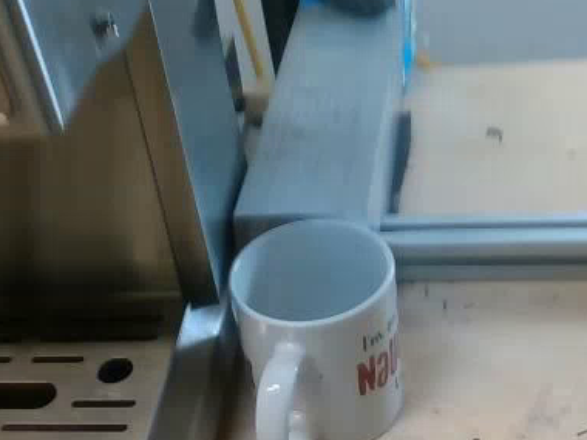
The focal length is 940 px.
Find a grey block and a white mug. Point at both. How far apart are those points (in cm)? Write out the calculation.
Grey block: at (325, 133), depth ≈ 58.1 cm
White mug: at (325, 349), depth ≈ 44.0 cm
Offset across the image ≈ 13.4 cm
Depth offset = 58.1 − 44.0 = 14.1 cm
Total distance = √(offset across the image² + depth offset²) = √(13.4² + 14.1²) = 19.5 cm
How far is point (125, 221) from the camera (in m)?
0.50
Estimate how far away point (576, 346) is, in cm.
52.3
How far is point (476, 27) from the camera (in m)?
1.20
